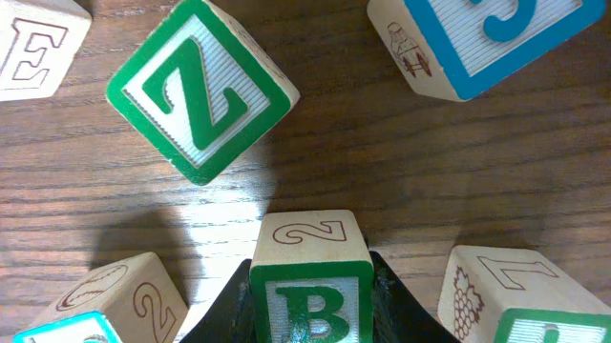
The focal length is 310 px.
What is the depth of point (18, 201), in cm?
10.7
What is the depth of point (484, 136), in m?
0.095
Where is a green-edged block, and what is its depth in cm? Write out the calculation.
Pixel: (202, 93)
Endpoints: (148, 37), (253, 142)
Size in the image = √((253 - 148)² + (142 - 37)²) = 148 px
Actual size ≈ 2.9 cm
Depth = focal length × actual size / size in the image = 310 × 2.9 / 148 = 6.1 cm
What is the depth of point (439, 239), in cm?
10.6
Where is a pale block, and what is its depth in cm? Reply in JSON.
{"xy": [512, 300], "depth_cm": 7.9}
